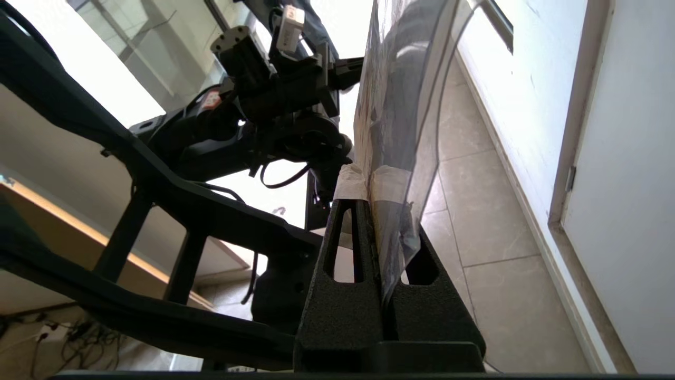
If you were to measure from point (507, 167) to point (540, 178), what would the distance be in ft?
1.396

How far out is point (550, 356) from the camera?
111.0 cm

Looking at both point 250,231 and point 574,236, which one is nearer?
point 250,231

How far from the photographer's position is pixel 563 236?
3.813ft

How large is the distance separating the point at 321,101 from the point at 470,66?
6.004 ft

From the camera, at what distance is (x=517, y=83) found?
3.920 ft

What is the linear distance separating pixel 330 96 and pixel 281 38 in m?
0.085

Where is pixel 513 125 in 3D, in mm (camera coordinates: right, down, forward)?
(687, -261, 1373)

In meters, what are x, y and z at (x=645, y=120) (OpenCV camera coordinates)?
(0.537, -0.124, 0.606)

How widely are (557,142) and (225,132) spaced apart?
2.913 ft

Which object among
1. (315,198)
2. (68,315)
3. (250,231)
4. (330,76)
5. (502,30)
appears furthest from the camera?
(68,315)

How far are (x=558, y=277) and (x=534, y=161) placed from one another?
1.337 ft

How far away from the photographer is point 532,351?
3.729 feet

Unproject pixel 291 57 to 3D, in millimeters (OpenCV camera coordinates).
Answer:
(-60, -159, 410)

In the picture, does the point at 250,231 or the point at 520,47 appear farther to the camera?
the point at 520,47

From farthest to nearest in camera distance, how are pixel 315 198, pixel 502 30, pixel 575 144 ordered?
pixel 502 30 > pixel 575 144 > pixel 315 198

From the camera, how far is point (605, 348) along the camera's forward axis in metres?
0.950

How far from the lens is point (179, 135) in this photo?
1.590 feet

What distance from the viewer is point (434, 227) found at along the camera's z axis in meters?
1.575

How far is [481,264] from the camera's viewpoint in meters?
1.386

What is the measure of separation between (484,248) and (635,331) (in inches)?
24.17

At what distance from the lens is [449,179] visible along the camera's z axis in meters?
1.721
